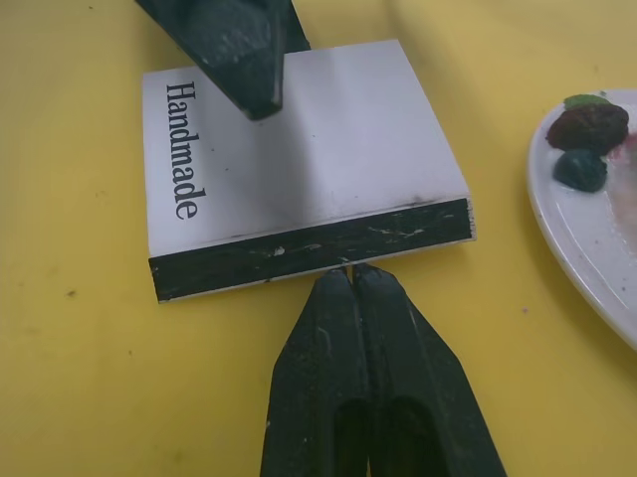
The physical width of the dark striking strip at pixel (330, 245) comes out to 11mm.
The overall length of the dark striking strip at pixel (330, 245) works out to 82mm.
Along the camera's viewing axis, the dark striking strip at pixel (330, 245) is 99mm out.
